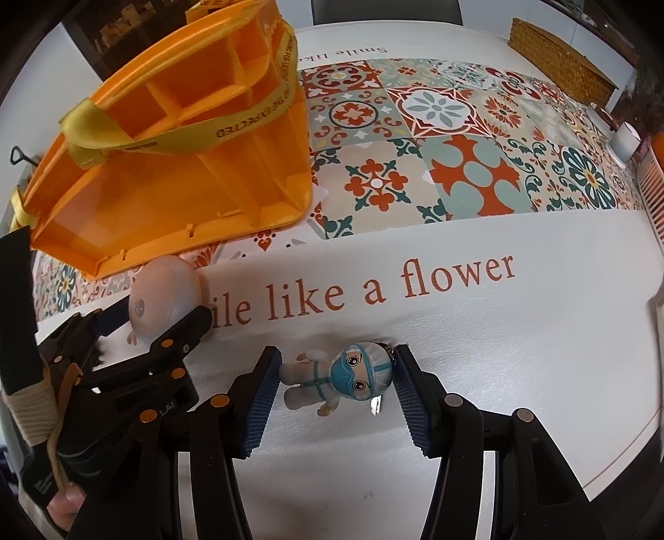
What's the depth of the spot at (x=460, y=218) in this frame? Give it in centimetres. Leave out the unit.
17.2

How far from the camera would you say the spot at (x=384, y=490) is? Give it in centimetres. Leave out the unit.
12.6

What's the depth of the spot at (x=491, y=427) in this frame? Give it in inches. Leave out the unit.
2.6

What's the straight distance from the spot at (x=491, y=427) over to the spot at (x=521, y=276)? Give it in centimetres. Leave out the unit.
13.5

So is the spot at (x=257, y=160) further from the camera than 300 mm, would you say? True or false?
False

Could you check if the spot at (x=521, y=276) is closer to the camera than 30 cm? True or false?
True

